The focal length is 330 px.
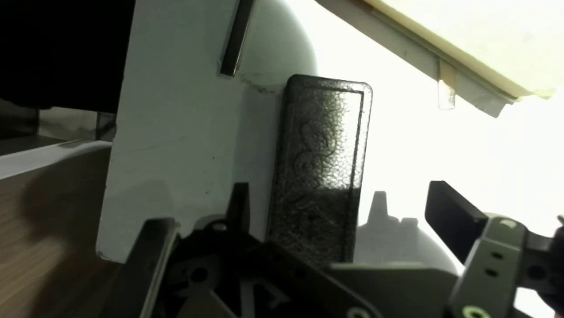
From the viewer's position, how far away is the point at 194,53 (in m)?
0.219

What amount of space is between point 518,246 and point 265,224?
5.72 inches

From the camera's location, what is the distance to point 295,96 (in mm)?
201

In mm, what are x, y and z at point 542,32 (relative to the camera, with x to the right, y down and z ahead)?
(141, -68, 176)

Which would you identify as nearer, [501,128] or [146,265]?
[146,265]

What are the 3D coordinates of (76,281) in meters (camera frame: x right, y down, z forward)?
(-0.256, 0.152, 0.406)

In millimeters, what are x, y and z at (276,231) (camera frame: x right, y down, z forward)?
(-4, 44, 199)

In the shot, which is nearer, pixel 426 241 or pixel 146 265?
pixel 146 265

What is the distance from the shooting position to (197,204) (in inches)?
8.69

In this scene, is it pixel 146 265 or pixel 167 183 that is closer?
pixel 146 265

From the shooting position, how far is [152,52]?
22.1 centimetres

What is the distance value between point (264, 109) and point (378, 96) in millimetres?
74

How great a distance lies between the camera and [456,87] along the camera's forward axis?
203mm

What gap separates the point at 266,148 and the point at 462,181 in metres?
0.122

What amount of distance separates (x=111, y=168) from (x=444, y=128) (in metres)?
0.222

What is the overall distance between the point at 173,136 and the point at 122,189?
5.1cm

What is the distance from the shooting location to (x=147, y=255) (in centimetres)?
9.8

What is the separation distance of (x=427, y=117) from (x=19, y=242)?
546 mm

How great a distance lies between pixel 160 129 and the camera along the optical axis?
0.224m

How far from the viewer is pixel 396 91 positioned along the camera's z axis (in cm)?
20.7

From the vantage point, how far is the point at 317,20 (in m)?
0.209
